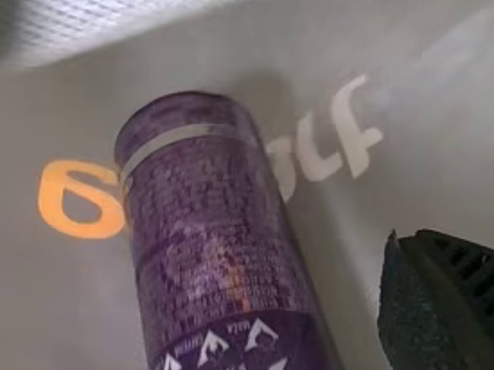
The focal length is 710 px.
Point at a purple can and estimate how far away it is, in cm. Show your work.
Position in the image: (238, 318)
Opposite edges: (145, 352), (323, 314)
Size in the image = √((323 - 145)² + (352 - 314)²) = 182 px
Real size ≈ 5.0 cm
Distance = focal length · real size / size in the image = 710 · 5.0 / 182 = 19.5 cm
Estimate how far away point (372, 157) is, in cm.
24.1
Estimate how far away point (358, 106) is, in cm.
25.4
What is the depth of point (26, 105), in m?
0.307
